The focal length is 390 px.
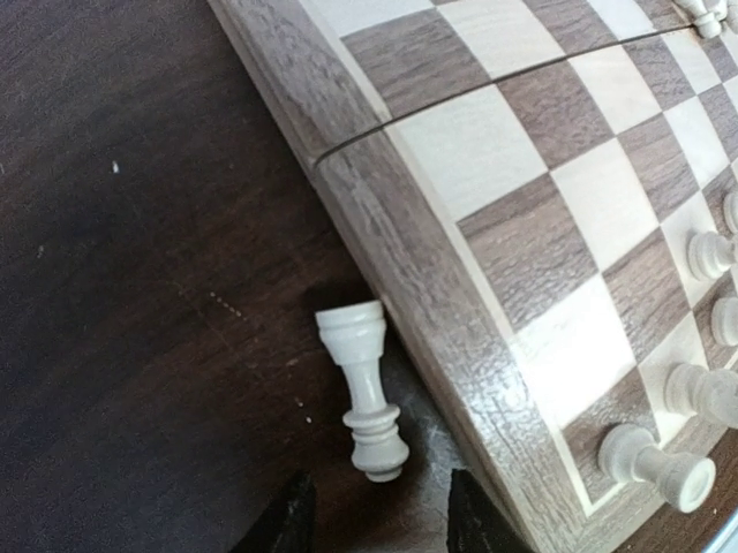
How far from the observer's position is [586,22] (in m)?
0.097

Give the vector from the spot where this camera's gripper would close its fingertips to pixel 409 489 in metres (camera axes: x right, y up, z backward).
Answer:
(0.008, -0.008, -0.014)

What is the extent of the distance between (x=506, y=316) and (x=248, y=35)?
0.318ft

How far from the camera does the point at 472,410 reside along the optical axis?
8.5 cm

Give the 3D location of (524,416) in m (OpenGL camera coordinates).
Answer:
(0.035, -0.031, -0.087)

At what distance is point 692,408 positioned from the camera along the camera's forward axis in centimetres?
8.3

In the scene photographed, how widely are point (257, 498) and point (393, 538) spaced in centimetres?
4.4

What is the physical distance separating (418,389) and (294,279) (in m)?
0.047

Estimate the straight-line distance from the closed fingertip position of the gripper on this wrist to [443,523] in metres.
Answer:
0.033

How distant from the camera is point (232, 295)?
0.104m

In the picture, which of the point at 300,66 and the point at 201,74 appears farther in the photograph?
the point at 201,74

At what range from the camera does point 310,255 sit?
0.107 meters

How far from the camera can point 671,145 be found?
0.099m

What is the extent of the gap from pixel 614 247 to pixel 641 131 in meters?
0.043

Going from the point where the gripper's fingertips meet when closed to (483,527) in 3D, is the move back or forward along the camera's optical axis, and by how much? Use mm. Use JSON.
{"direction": "back", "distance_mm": 28}

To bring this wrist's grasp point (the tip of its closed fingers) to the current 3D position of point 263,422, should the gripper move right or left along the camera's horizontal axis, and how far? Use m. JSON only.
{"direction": "left", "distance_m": 0.034}

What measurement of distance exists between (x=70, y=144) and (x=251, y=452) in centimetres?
11.9

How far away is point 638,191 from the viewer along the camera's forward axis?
95mm

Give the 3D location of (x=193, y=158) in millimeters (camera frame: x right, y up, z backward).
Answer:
(-57, 39, -104)

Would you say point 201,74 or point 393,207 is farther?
point 201,74

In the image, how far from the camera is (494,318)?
87 millimetres

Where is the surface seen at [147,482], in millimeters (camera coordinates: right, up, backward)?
(-73, -61, -97)

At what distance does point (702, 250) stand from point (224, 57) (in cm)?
16.7

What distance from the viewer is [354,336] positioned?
0.093 m
